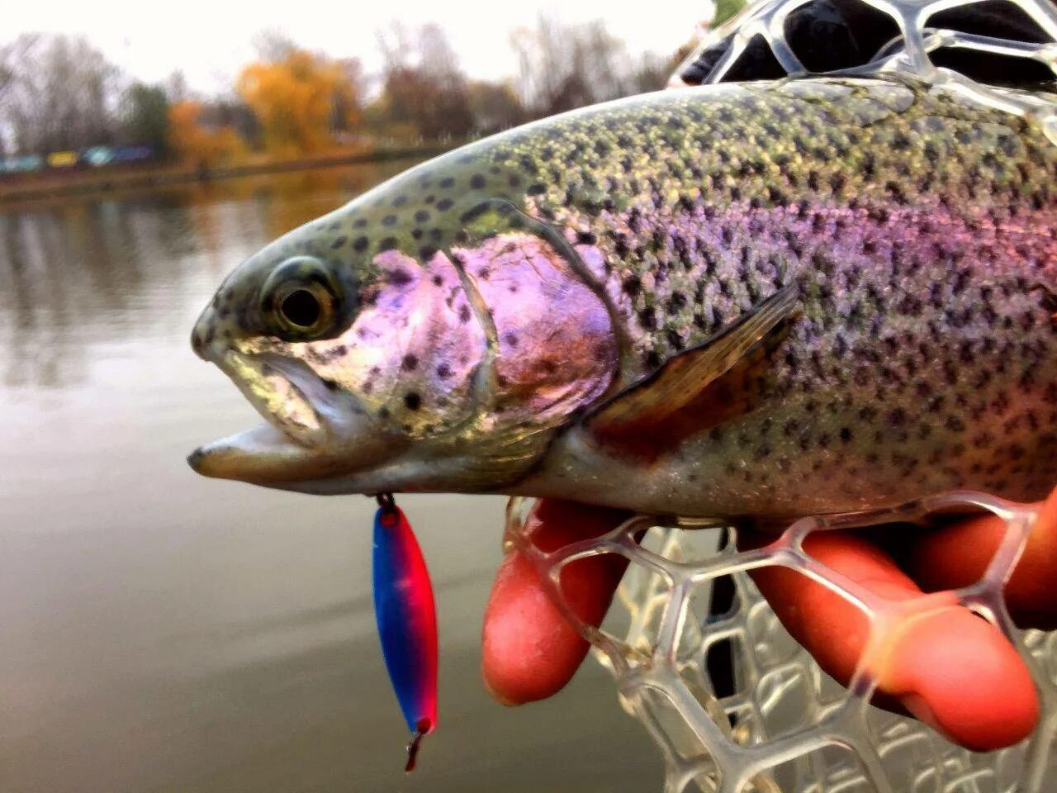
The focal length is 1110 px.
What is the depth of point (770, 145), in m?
0.198
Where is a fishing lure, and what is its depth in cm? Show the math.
Position in the image: (405, 619)
Edge pixels: (388, 493), (414, 767)
Apparent size = √((414 − 388)² + (767 − 493)²) = 275 px
True size ≈ 5.0 cm
Distance from the camera = focal length × true size ÷ apparent size = 1110 × 5.0 ÷ 275 = 20.2 cm
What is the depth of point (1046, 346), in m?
0.194
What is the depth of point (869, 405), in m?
0.193
